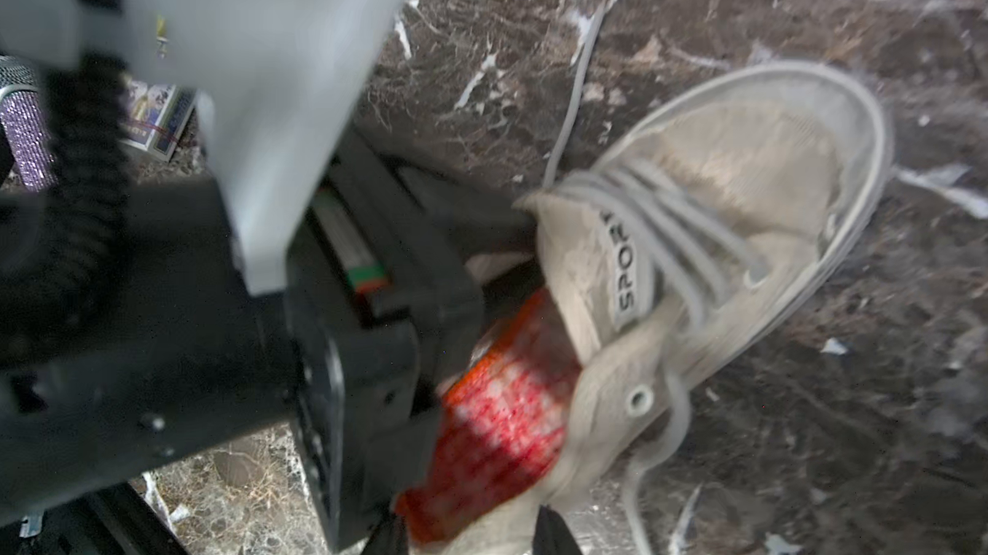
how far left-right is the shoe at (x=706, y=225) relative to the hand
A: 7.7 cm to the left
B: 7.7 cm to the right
B

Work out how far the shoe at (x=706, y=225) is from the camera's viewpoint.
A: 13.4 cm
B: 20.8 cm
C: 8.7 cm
A

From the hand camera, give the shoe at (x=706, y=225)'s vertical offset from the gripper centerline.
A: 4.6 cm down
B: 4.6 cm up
B

